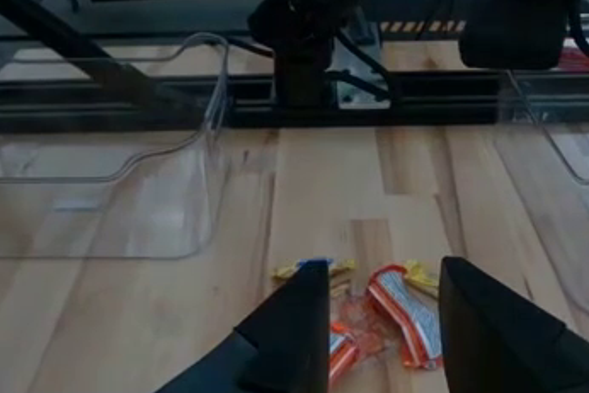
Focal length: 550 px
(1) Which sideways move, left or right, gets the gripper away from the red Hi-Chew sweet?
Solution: left
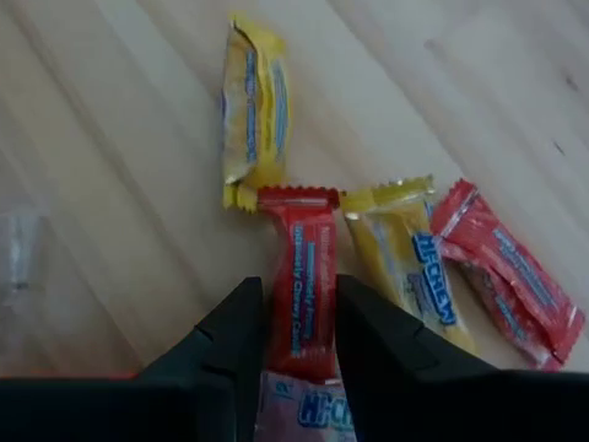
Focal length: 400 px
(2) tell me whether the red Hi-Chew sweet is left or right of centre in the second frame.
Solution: right
